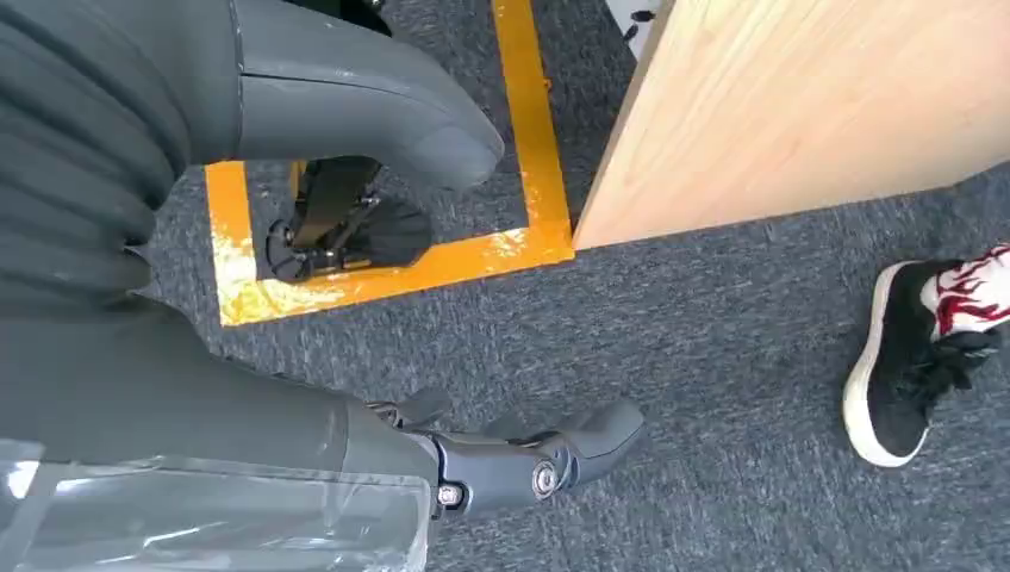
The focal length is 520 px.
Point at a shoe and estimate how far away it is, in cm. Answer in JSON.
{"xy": [916, 362], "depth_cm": 63.8}
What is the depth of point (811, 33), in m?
0.305
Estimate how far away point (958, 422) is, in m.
0.716
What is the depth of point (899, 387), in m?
0.654
